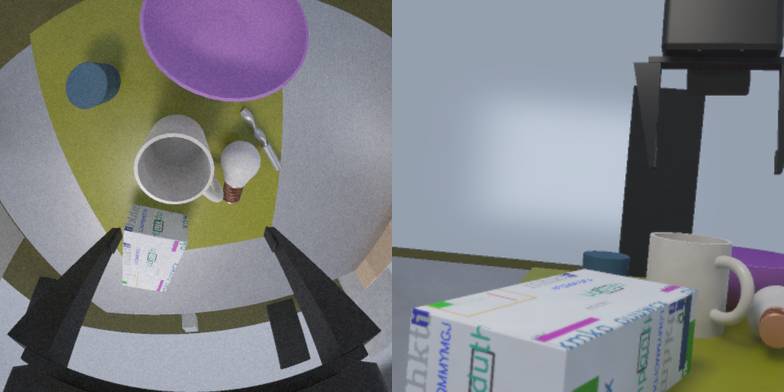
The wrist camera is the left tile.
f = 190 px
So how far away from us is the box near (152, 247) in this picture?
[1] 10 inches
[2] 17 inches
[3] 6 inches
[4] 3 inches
[1]

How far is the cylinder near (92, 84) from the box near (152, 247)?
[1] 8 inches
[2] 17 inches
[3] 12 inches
[1]

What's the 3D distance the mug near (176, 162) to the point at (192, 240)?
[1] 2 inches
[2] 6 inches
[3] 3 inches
[2]

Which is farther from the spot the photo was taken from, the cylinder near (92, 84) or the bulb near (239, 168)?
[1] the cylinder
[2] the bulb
[2]

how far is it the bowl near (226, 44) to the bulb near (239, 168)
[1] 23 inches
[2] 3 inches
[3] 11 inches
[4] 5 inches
[4]

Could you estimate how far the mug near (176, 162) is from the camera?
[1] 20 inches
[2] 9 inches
[2]

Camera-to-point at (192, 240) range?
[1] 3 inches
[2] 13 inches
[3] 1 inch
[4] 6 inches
[2]

